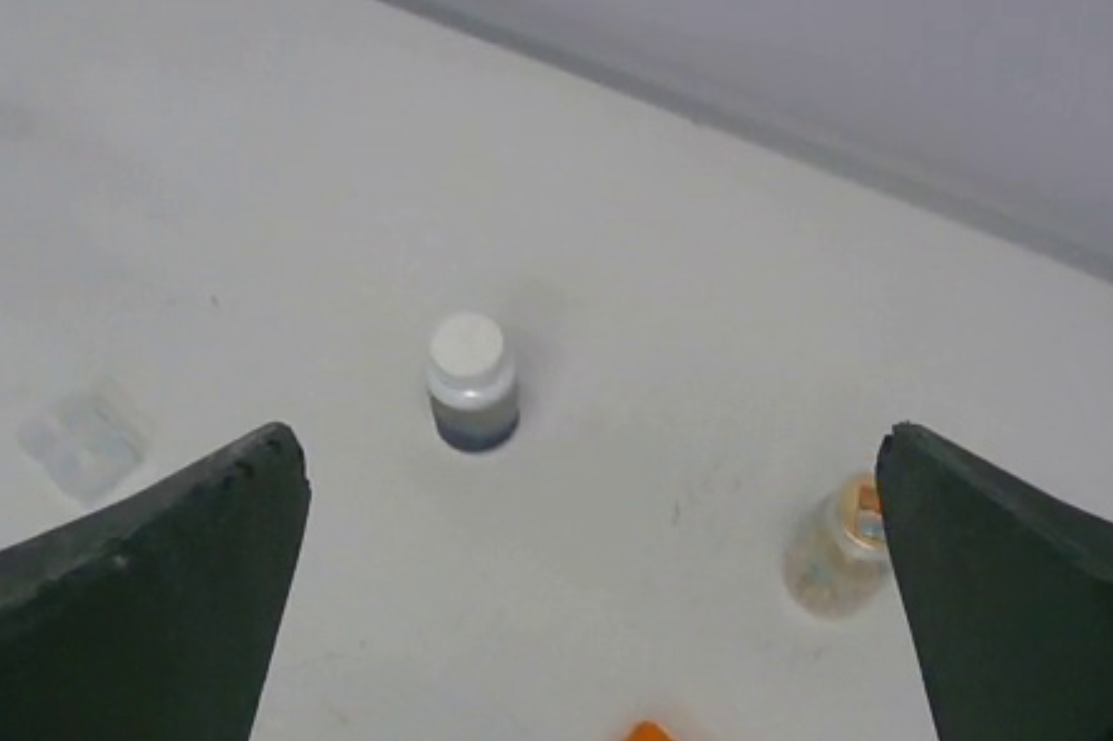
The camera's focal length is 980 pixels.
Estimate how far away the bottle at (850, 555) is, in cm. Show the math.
True span ≈ 4.8 cm
Edges: (809, 514), (878, 583)
Span in the image = √((878 − 809)² + (583 − 514)²) = 98 px
Depth = focal length × true span ÷ span in the image = 980 × 4.8 ÷ 98 = 48.0 cm
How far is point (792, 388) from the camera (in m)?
0.604
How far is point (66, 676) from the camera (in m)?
0.081
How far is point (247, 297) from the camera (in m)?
0.624
